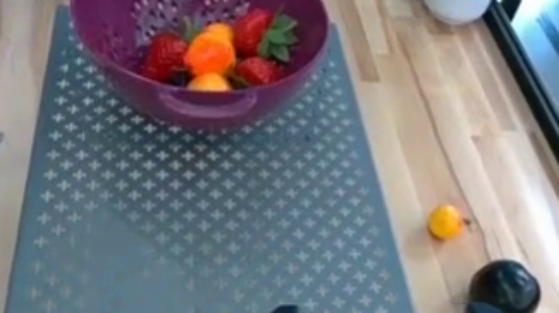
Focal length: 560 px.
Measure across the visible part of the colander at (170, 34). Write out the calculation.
Physical span: about 14.7 cm
Edges: (78, 34), (327, 34)
Span in the image = 327 - 78 = 249 px
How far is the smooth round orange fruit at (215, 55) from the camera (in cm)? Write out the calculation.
Physical span: about 3.0 cm
Edges: (186, 55), (234, 55)
Span in the image = 234 - 186 = 48 px
Depth = focal length * physical span / span in the image = 560 * 3.0 / 48 = 35.0 cm
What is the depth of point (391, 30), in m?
0.722
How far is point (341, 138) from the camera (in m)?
0.396
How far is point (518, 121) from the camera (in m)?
0.665
